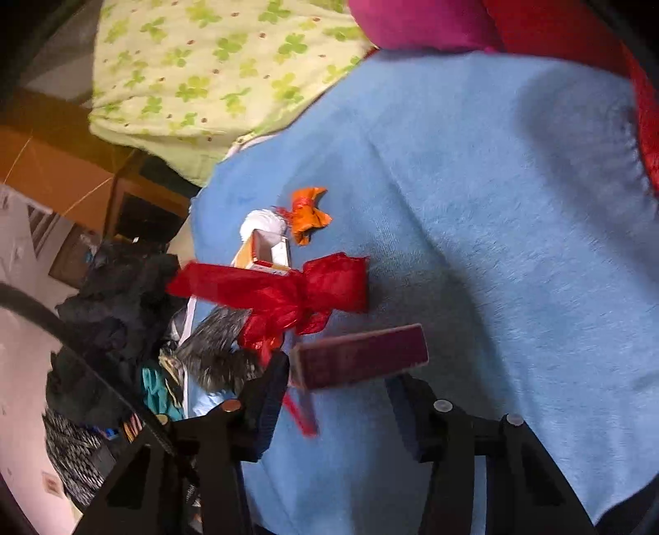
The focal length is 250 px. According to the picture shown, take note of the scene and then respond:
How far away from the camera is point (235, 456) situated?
0.199 feet

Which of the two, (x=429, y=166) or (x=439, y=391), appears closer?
(x=439, y=391)

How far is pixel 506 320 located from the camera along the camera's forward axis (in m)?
0.117

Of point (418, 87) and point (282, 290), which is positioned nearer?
point (282, 290)

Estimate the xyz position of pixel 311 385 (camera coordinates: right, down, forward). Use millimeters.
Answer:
(-8, 35, 88)

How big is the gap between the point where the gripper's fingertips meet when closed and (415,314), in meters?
0.065

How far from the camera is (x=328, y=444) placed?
17.7 cm

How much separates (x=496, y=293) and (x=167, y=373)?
679mm

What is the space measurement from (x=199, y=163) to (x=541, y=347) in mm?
1153

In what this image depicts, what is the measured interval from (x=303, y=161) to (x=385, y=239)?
266 millimetres

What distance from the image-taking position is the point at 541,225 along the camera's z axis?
0.370 ft

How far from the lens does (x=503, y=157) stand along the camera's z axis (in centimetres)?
13.9

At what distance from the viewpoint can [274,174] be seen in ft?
1.494

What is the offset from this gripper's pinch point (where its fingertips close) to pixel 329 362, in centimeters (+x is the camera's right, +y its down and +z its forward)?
(-0.3, -1.0, -3.8)

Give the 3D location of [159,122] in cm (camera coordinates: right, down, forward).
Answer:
(-63.9, -61.3, 60.5)

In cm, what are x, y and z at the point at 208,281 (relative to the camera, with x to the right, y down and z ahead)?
(-8.2, -0.6, 15.2)

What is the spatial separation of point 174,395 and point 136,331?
0.208 metres

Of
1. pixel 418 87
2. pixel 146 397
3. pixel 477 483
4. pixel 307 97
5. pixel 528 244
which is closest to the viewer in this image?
pixel 477 483

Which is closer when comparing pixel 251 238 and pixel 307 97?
pixel 251 238

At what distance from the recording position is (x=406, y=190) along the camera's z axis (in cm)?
19.6

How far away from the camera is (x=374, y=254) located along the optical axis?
20.3 cm

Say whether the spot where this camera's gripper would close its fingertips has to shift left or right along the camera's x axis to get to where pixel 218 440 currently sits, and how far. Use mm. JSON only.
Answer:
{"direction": "left", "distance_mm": 37}

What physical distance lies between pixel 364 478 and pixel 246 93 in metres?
0.926

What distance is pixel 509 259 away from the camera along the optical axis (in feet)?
0.409

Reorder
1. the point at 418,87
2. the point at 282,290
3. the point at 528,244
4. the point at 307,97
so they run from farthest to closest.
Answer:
the point at 307,97 > the point at 418,87 > the point at 282,290 > the point at 528,244

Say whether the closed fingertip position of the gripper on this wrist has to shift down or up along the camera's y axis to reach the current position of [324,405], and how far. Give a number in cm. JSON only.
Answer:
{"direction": "down", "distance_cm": 5.9}

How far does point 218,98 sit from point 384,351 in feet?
3.038
